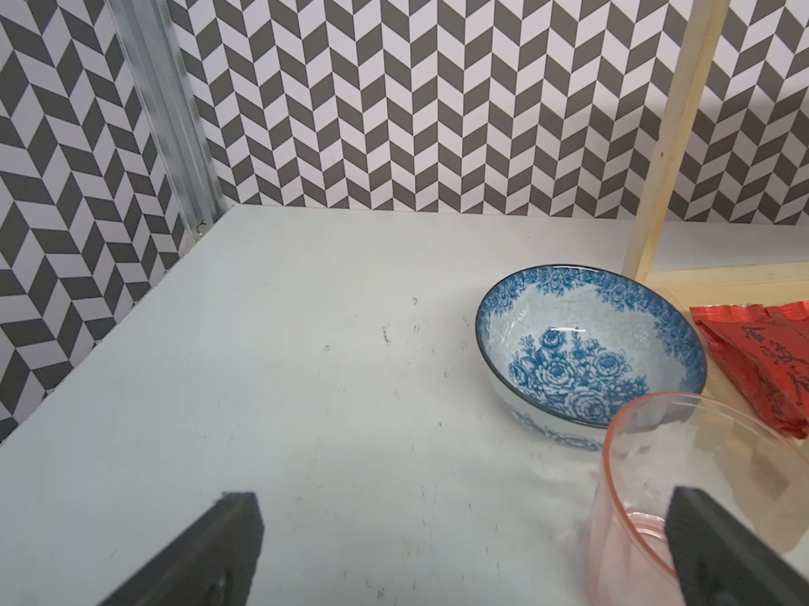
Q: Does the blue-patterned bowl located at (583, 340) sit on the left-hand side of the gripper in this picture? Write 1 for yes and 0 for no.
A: 0
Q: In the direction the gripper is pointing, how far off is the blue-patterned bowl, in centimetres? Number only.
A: 16.6
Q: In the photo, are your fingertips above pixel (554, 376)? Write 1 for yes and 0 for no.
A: 0
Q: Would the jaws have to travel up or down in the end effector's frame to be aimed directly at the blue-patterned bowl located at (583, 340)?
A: down
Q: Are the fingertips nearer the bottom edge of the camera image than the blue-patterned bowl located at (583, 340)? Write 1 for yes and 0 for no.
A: 1
